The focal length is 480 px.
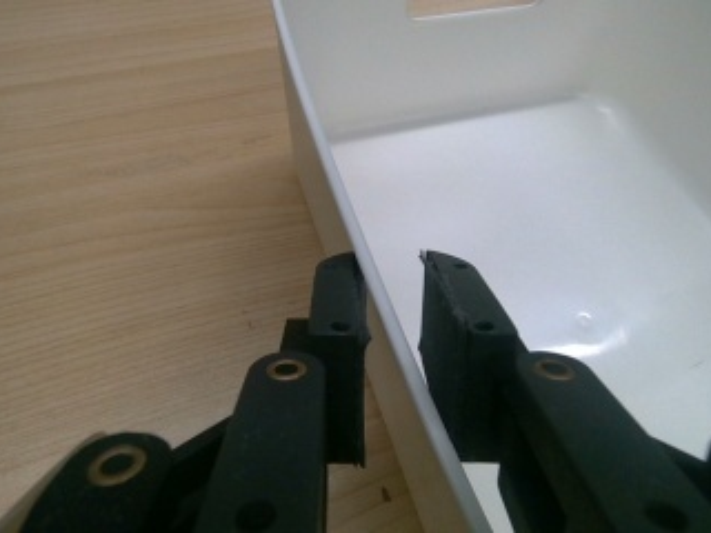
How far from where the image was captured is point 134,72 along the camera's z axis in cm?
25.9

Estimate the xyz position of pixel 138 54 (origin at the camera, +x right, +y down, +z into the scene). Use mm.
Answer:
(-122, -120, 268)

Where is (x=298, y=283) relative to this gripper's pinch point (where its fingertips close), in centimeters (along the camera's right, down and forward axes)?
(-3.0, -0.1, 8.3)

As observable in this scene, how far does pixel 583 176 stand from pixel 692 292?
72 mm

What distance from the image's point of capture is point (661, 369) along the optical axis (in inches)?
7.20

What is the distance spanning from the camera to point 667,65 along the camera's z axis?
0.746ft

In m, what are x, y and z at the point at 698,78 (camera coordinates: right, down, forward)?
(0.153, -0.084, 0.216)

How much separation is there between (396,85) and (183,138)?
0.11 meters

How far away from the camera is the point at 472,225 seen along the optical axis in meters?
0.22

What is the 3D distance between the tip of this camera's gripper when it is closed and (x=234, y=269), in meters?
0.10

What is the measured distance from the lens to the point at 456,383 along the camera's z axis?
0.08 metres

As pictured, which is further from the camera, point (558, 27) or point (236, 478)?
point (558, 27)

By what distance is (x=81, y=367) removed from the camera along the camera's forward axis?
171 mm

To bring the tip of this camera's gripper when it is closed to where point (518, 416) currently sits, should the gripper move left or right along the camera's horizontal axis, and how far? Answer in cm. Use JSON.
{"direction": "right", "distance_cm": 1.7}

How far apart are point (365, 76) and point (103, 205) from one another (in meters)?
0.13

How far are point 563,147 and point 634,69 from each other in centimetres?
4.9

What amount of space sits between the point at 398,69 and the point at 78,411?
19.4 cm

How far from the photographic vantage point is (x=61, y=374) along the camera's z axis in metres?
0.17

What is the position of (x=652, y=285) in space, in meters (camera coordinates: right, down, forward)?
(0.124, 0.008, 0.203)

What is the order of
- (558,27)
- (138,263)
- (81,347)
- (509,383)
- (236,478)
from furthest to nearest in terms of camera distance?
(558,27) > (138,263) > (81,347) > (509,383) > (236,478)

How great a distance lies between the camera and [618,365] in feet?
0.60

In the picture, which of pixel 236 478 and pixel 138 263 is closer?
pixel 236 478

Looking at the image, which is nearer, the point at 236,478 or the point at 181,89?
the point at 236,478

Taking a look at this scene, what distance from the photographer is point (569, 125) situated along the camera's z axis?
0.854ft

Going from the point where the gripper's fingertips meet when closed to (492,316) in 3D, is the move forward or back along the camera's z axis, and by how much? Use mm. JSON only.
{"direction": "back", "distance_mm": 35}

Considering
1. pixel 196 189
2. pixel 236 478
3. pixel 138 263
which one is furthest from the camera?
pixel 196 189

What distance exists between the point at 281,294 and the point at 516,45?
168mm
